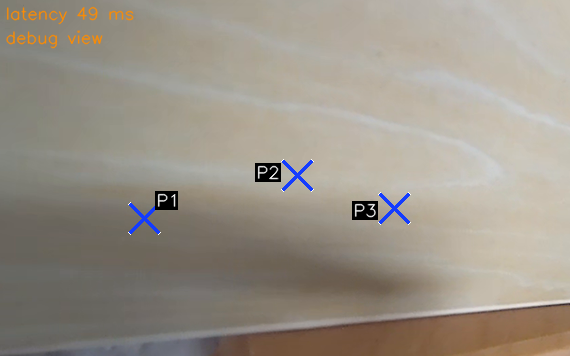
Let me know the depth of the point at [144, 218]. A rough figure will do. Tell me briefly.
Around 3 in.
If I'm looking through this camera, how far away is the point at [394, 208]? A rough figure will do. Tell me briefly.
Roughly 3 in.
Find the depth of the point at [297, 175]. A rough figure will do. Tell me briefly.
Estimated at 3 in.
